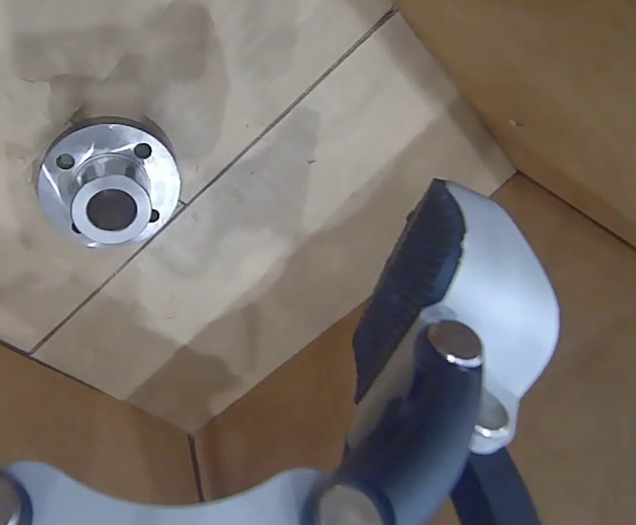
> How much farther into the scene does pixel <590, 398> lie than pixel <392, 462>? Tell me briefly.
Roughly 4.5 inches.
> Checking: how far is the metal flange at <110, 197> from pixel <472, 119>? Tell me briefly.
Looks like 6.1 inches.
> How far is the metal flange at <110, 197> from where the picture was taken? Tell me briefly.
Roughly 6.3 inches from the viewpoint.
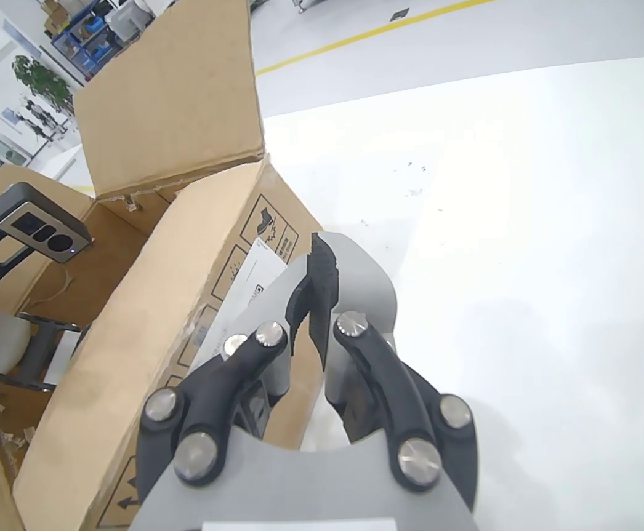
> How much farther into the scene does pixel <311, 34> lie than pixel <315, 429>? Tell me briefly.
Roughly 90.2 inches.
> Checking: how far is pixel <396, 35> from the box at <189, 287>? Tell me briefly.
Looks like 90.2 inches.
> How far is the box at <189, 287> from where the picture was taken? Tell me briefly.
Roughly 6.0 inches from the viewpoint.
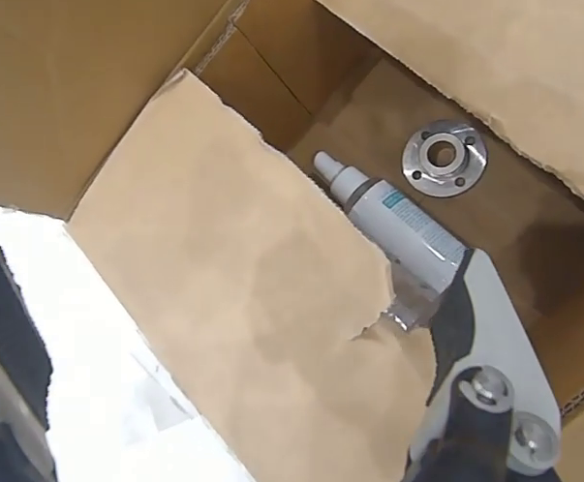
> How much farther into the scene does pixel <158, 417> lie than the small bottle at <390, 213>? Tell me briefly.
Roughly 3.2 inches.
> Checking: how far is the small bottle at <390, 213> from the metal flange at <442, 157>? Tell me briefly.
Looks like 2.6 inches.
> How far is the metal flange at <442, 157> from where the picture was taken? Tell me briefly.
Roughly 14.1 inches from the viewpoint.
